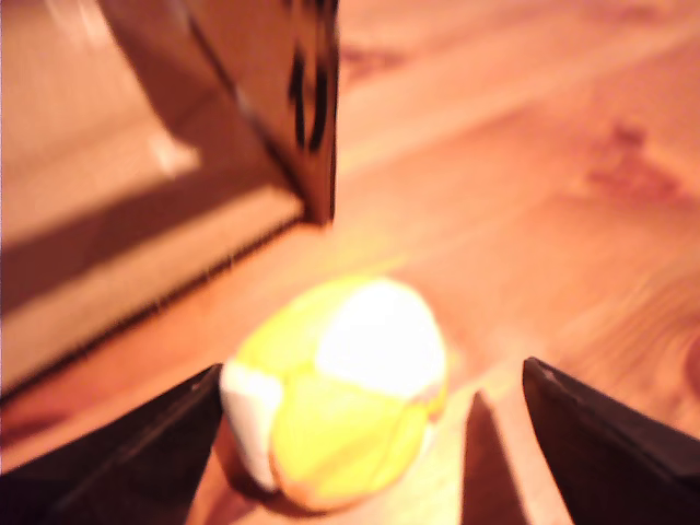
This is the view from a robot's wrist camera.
* **the footbag @ 338,389 width (real) (centimetres):** 5.2
* **the footbag @ 338,389 depth (centimetres):** 10.2
